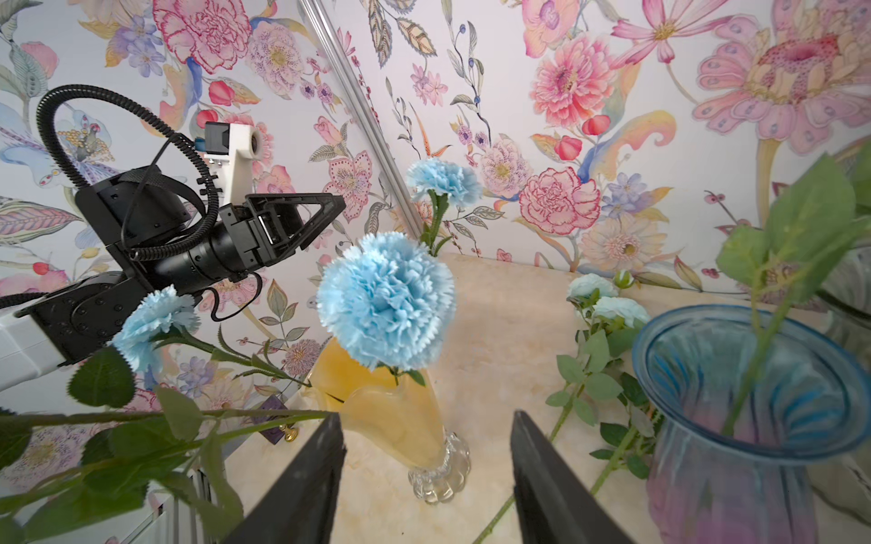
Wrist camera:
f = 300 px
How far does the blue carnation located at 385,293 sit from the gripper fingertips? Answer in a sentence. Answer: The blue carnation located at 385,293 is located 87mm from the end effector's fingertips.
In a straight line, how far is the vase located at 385,406 from the fingertips? Answer in a sentence. Answer: The vase located at 385,406 sits 226mm from the gripper's fingertips.
whats the distance gripper tips -> the green flower stem located at 633,431
Answer in a sentence. Answer: From the fingertips, the distance to the green flower stem located at 633,431 comes to 365mm.
